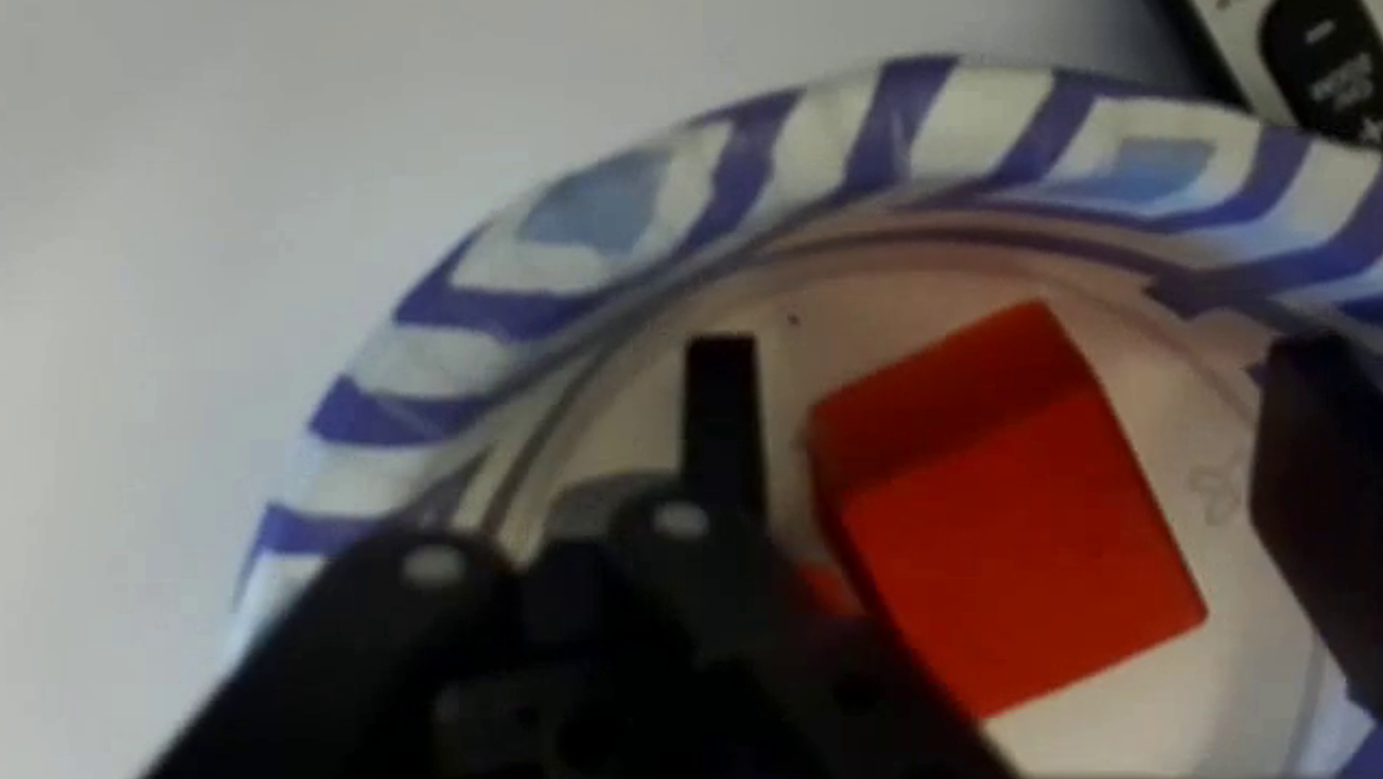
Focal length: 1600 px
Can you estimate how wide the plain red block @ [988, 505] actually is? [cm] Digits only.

3.2

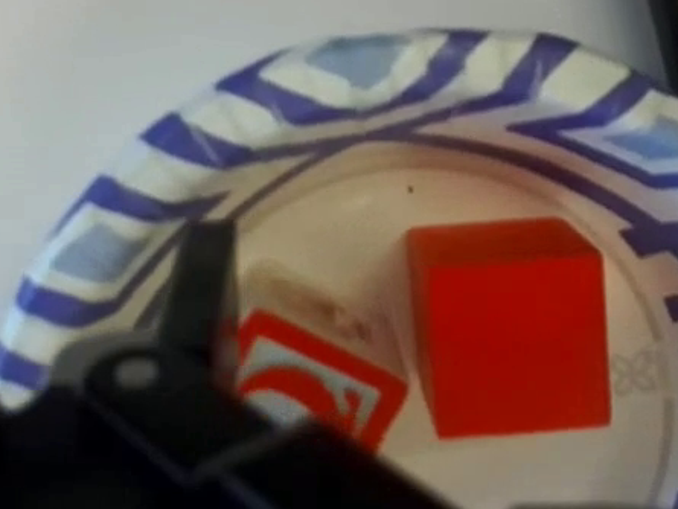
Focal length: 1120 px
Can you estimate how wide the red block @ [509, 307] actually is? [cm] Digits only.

3.2

